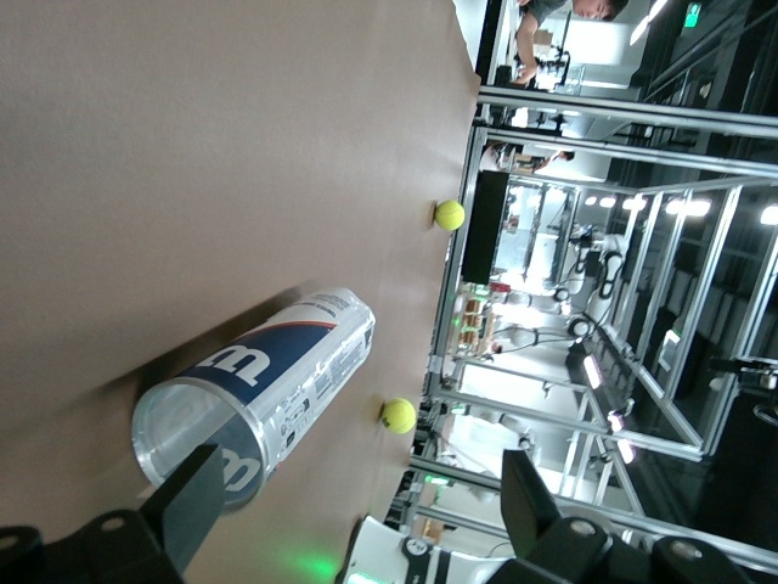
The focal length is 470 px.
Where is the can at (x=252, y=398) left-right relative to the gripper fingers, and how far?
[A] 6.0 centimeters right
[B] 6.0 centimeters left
[B] 6.0 centimeters left
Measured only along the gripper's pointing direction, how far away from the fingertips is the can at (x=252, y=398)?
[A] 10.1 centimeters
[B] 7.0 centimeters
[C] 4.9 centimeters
[B] 7.0 centimeters
